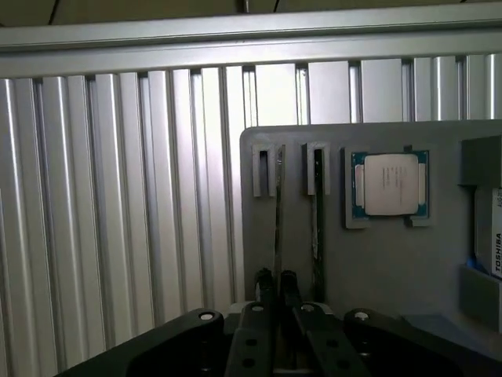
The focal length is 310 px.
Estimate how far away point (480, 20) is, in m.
0.223
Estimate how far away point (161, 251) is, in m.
0.235
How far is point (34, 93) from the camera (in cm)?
23.2
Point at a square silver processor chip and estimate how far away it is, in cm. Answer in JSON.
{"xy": [391, 174], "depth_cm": 21.4}
